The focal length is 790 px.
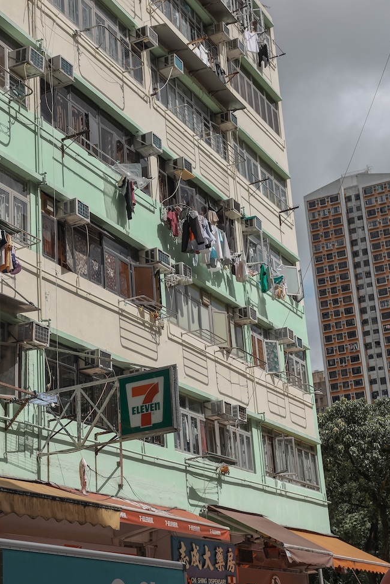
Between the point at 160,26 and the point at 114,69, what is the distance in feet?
8.72

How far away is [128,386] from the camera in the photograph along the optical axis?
1342 cm

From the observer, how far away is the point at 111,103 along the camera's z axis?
690 inches

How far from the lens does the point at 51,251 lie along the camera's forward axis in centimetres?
1474

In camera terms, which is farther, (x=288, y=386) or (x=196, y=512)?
(x=288, y=386)

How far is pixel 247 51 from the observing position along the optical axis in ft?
84.8

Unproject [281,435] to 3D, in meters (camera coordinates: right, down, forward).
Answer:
(2.47, 4.09, 22.49)

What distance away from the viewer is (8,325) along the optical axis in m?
13.1

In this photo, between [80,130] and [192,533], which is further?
[80,130]

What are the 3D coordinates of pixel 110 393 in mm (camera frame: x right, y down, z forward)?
(-1393, 1667, 13036)

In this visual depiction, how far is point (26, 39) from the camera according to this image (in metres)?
15.1

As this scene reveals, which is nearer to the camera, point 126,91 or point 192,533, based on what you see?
point 192,533

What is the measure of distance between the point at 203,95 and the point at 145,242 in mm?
6757

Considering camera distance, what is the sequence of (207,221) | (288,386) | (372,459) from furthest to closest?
(372,459) > (288,386) > (207,221)

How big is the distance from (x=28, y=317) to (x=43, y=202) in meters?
2.60

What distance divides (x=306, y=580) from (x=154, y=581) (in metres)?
16.1

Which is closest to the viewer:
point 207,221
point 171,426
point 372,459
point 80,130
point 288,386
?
point 171,426

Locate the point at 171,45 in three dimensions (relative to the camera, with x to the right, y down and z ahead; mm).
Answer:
(-608, -6492, 20863)

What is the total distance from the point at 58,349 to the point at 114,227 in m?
4.00

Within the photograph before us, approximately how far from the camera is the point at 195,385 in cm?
1844

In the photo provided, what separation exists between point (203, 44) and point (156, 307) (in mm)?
9609

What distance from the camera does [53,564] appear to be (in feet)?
20.1

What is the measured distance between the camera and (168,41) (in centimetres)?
2072
